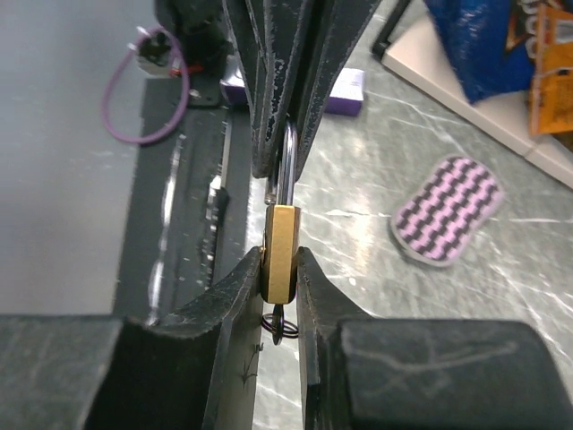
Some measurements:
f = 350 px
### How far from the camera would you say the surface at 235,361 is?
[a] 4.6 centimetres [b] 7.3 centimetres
b

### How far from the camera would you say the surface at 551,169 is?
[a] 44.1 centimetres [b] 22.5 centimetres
a

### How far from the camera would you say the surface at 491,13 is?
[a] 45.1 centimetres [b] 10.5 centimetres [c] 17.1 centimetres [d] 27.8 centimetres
a

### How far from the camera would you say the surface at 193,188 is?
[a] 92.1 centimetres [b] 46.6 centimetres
b

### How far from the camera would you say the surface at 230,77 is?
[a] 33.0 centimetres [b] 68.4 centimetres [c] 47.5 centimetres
c

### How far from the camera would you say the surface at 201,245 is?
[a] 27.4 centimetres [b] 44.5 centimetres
b

